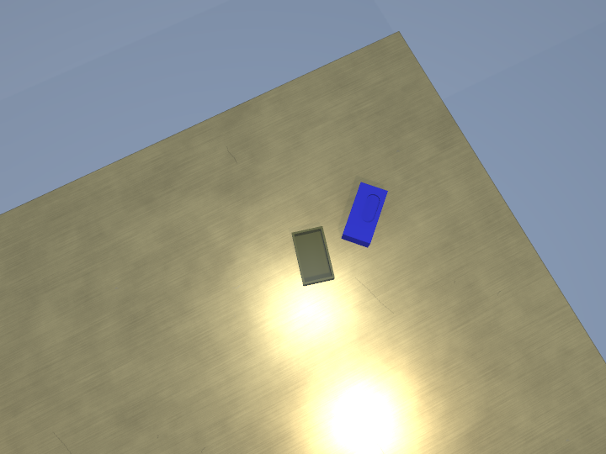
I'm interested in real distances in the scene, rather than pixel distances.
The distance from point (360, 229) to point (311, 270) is 8 centimeters.
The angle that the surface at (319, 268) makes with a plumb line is 90°.
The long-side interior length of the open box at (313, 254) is 6 centimeters.
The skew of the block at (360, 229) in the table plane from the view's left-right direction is 70°.
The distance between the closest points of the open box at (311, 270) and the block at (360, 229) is 2 centimeters.
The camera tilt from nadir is 13°.
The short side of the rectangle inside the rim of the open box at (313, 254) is 3 centimeters.
